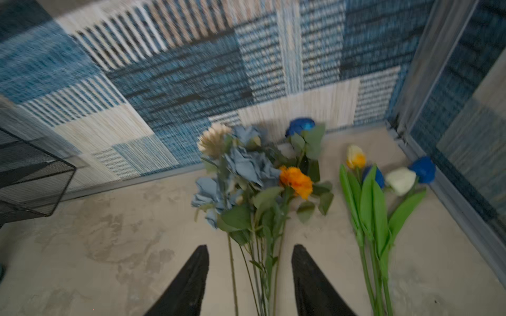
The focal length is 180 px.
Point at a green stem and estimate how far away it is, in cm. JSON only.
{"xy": [362, 250], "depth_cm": 27.1}
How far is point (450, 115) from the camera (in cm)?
30.8
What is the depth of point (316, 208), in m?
0.325
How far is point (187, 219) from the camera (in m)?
0.386
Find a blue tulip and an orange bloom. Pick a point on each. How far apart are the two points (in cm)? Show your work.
Blue tulip: at (424, 167), depth ≈ 29.3 cm
Orange bloom: at (292, 178), depth ≈ 29.3 cm
Offset across the image ≈ 21.9 cm
Depth offset = 29.3 − 29.3 = 0.0 cm
Total distance = √(offset across the image² + depth offset²) = √(21.9² + 0.0²) = 21.9 cm
